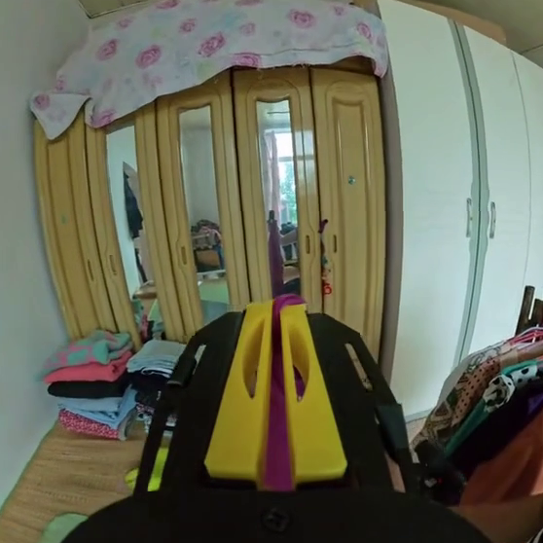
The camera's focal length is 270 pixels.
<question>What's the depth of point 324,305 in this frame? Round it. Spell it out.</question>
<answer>Fifty-nine inches.</answer>
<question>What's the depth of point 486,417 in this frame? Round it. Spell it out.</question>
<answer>Twenty-one inches.</answer>
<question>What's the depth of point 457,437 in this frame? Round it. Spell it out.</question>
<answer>Twenty-three inches.</answer>
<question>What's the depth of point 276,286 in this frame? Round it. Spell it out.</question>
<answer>Fifty-eight inches.</answer>
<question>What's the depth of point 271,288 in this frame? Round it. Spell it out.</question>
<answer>Fifty-eight inches.</answer>
